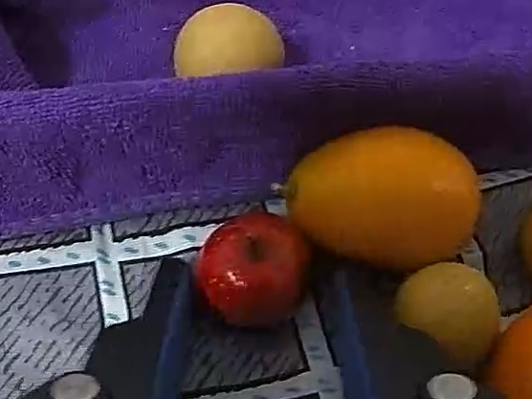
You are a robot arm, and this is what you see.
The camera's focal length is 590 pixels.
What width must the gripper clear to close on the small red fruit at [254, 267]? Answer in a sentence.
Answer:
The real-world width of the small red fruit at [254, 267] is close to 2.2 cm.
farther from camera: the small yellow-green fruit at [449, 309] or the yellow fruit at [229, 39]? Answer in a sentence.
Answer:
Looking at the small yellow-green fruit at [449, 309] and the yellow fruit at [229, 39], the one further back is the yellow fruit.
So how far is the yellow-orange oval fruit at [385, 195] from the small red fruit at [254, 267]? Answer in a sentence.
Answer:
Taking depth into account, the yellow-orange oval fruit at [385, 195] and the small red fruit at [254, 267] are 2.9 cm apart.
